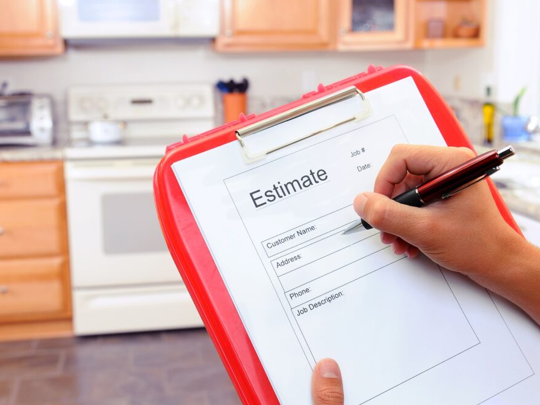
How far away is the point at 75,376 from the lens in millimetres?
2627

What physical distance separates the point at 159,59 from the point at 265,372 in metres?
3.15

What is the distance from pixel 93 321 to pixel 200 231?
262 centimetres

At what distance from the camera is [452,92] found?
133 inches

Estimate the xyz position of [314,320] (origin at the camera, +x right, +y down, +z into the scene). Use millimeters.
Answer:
(39, 103, 550)

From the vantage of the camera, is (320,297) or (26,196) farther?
(26,196)

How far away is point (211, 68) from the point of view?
3520 mm

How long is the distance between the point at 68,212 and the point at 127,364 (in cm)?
75

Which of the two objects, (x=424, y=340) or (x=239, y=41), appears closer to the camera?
(x=424, y=340)

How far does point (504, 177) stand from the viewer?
7.29 feet

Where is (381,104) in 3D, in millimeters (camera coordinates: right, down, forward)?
(109, -96, 611)

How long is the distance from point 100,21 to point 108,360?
1601mm

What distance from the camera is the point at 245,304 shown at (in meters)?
0.54

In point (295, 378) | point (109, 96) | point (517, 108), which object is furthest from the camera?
point (109, 96)

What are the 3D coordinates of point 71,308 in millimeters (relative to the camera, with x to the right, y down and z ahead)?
(-951, 505, 2995)

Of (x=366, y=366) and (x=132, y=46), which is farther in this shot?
(x=132, y=46)

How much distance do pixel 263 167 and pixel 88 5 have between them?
2744 mm

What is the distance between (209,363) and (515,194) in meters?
1.49

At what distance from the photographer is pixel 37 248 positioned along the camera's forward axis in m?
2.90

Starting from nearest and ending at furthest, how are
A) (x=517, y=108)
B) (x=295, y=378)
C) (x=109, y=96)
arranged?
(x=295, y=378)
(x=517, y=108)
(x=109, y=96)

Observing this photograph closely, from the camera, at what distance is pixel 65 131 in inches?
136

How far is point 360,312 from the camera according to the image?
559mm

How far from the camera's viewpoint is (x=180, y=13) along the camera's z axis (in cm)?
310
